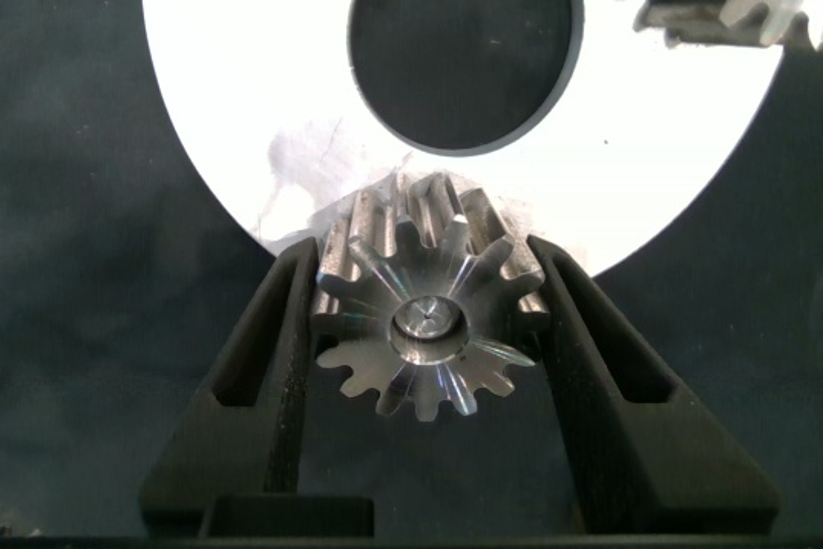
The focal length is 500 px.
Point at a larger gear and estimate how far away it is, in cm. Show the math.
Position in the image: (425, 305)
Edges: (425, 179), (434, 418)
Apparent size = √((434 - 425)² + (418 - 179)²) = 239 px
Physical size ≈ 5.5 cm
Depth = focal length × physical size / apparent size = 500 × 5.5 / 239 = 11.5 cm
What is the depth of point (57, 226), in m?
0.14
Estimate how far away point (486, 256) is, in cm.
9.6
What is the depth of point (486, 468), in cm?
17.2
